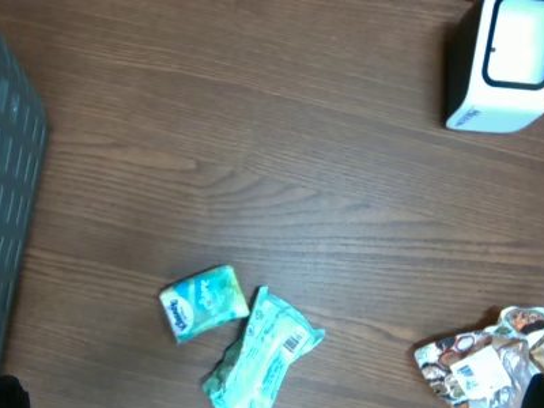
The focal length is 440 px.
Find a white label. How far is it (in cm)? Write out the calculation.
Position in the image: (480, 373)
Opposite edges: (471, 356), (492, 395)
Apparent size = √((492 − 471)² + (395 − 356)²) = 44 px
Actual size ≈ 4.4 cm
Depth = focal length × actual size / apparent size = 440 × 4.4 / 44 = 44.0 cm
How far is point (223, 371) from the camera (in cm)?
42.1
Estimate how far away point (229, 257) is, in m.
0.450
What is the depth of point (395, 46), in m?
0.482
